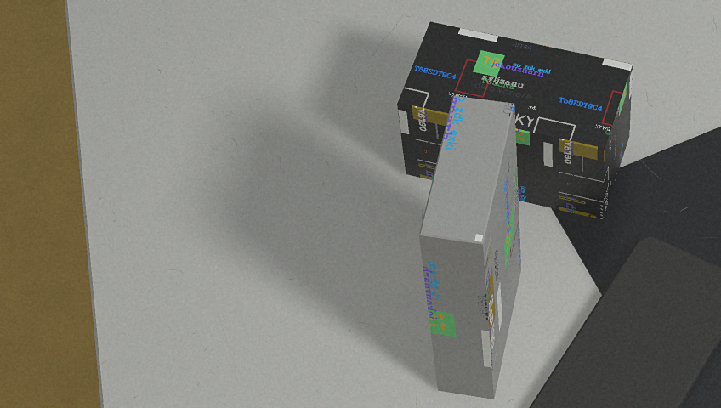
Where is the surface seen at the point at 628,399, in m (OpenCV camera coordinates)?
(0.151, 0.110, 1.108)

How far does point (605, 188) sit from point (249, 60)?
25.8 centimetres

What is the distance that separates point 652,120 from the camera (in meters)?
1.22

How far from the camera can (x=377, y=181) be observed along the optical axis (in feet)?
3.99

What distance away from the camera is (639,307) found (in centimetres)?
114.0

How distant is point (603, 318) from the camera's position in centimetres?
113.8

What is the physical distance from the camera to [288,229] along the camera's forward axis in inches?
47.39

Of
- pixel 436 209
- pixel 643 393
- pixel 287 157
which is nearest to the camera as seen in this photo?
pixel 436 209

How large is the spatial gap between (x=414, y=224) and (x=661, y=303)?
15.9 centimetres

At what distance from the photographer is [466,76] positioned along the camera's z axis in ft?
3.80

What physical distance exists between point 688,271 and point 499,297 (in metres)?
0.13

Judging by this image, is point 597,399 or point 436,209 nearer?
point 436,209

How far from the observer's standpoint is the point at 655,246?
116.2 cm

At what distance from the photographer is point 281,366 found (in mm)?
1152

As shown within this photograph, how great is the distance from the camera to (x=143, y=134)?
1.25 metres

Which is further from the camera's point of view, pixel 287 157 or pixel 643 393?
pixel 287 157

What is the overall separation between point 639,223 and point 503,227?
0.15m

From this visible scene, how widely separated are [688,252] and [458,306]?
189mm

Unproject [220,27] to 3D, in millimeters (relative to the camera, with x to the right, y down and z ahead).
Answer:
(-92, -116, 1295)

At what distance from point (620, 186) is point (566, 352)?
0.406 ft

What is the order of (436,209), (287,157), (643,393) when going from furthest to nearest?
(287,157) → (643,393) → (436,209)

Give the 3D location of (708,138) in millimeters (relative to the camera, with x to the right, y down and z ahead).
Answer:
(214, -40, 1210)
